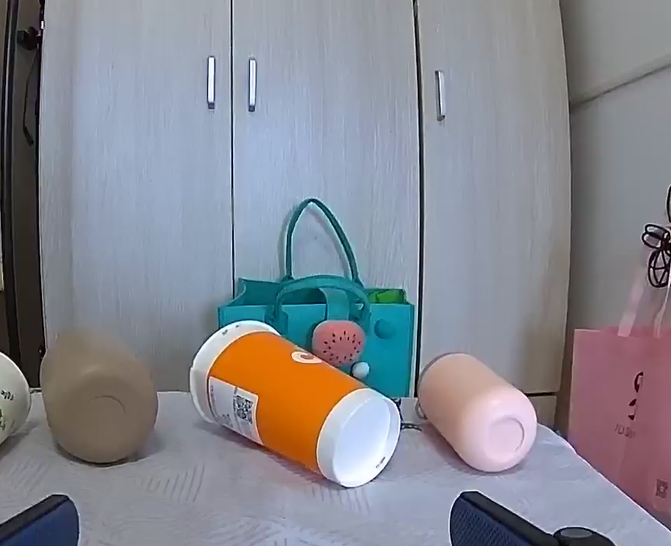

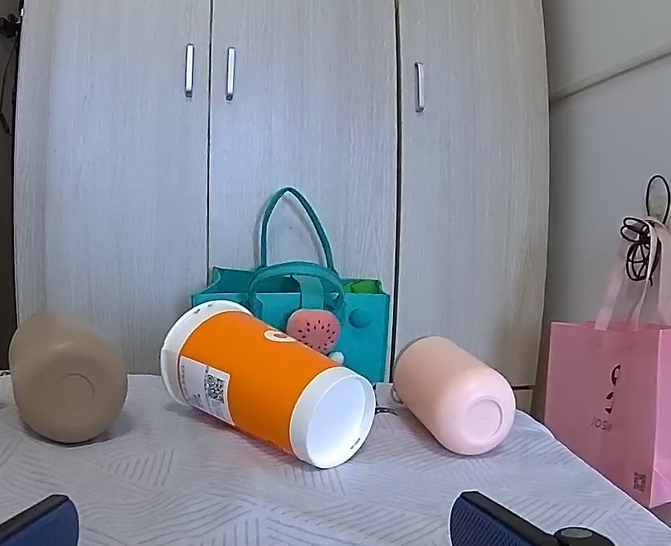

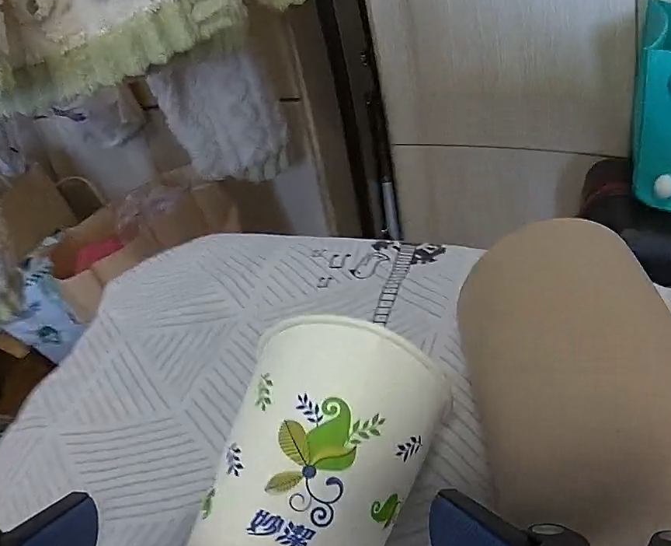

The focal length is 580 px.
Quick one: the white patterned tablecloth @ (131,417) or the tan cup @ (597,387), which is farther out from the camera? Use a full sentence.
Given the tan cup @ (597,387) and the white patterned tablecloth @ (131,417), the farther one from the lens is the white patterned tablecloth.

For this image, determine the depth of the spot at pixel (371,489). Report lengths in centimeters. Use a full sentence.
The spot at pixel (371,489) lies at roughly 14.8 centimeters from the camera.

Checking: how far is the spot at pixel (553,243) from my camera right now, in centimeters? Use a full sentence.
The camera sees the spot at pixel (553,243) at a depth of 18.2 centimeters.

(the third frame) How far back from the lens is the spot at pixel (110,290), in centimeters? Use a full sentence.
The spot at pixel (110,290) appears at a camera distance of 32.0 centimeters.

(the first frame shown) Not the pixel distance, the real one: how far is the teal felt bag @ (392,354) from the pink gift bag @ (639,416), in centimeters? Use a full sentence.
As the crow flies, the teal felt bag @ (392,354) to the pink gift bag @ (639,416) is 41.5 centimeters.

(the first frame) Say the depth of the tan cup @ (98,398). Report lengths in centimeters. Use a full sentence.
From the lens, the tan cup @ (98,398) is about 32.9 centimeters away.

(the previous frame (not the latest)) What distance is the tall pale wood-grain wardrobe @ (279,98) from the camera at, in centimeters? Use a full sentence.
Relative to the camera, the tall pale wood-grain wardrobe @ (279,98) sits at a depth of 101.8 centimeters.

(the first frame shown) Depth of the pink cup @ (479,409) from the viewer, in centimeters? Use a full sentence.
The distance from the camera to the pink cup @ (479,409) is 35.6 centimeters.

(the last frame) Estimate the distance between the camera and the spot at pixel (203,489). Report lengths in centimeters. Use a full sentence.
The picture puts the spot at pixel (203,489) at a depth of 20.7 centimeters.

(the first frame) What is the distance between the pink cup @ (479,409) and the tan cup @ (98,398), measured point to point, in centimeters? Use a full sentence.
As the crow flies, the pink cup @ (479,409) to the tan cup @ (98,398) is 24.1 centimeters.

